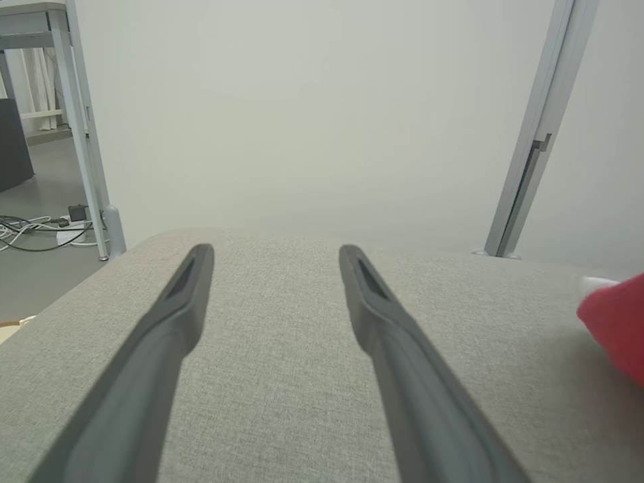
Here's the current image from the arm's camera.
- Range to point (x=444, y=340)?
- Its depth is about 304 mm.
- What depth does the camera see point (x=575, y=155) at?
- Its depth is about 669 mm.
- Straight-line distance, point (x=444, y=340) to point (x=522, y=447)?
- The distance is about 95 mm.
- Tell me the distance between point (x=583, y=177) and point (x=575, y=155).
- approx 49 mm
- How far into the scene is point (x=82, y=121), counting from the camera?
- Point (x=82, y=121) sits about 820 mm away.
